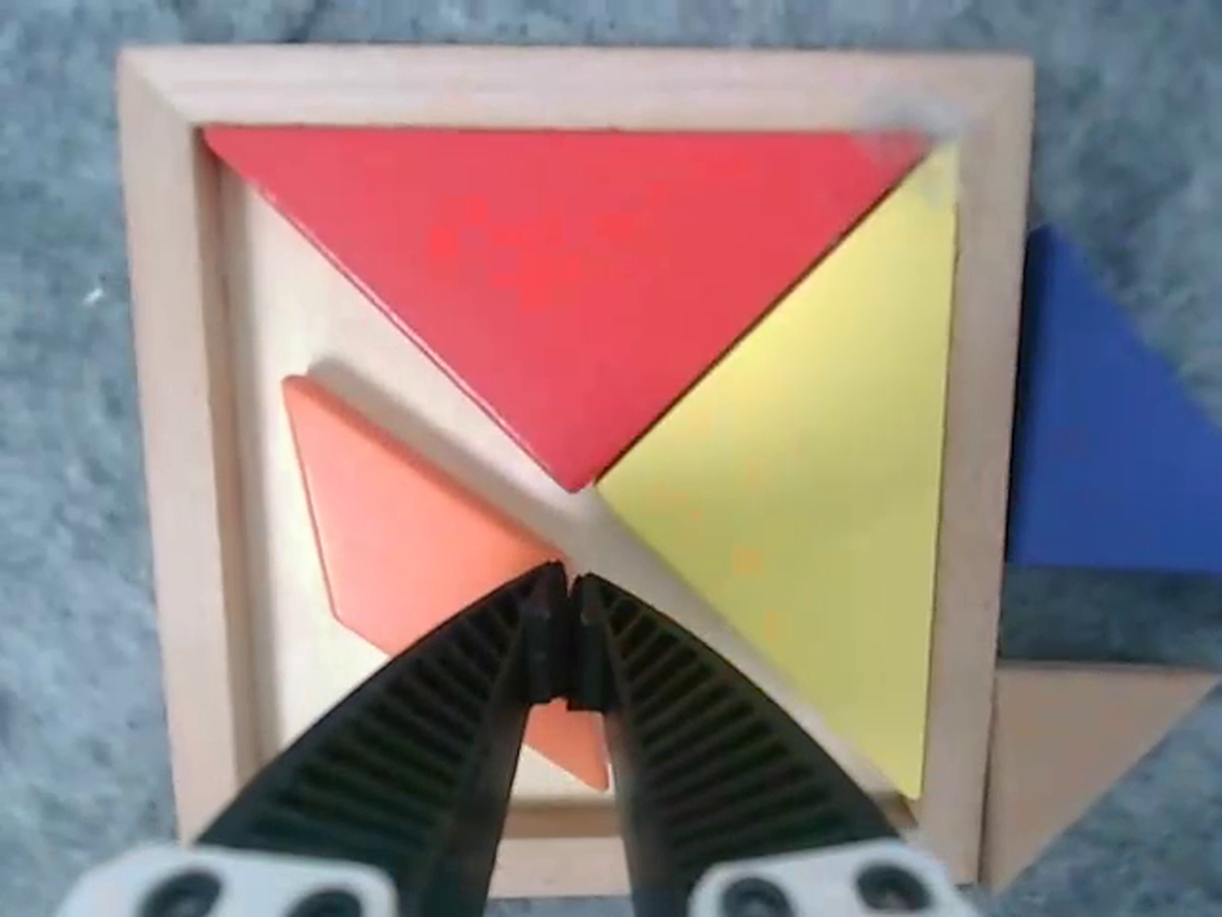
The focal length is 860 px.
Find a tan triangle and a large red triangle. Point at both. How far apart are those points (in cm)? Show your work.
Tan triangle: pixel (1077, 736), depth ≈ 13.6 cm
Large red triangle: pixel (573, 266), depth ≈ 11.7 cm
Difference across the image ≈ 10.5 cm
Depth difference = 13.6 − 11.7 = 1.9 cm
Total distance = √(difference across the image² + depth difference²) = √(10.5² + 1.9²) = 10.7 cm
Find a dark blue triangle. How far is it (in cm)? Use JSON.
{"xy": [1108, 459], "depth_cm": 12.4}
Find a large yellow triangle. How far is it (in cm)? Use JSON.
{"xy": [823, 518], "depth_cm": 12.5}
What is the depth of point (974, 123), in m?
0.12
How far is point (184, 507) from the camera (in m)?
0.12
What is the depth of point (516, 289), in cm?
11.8
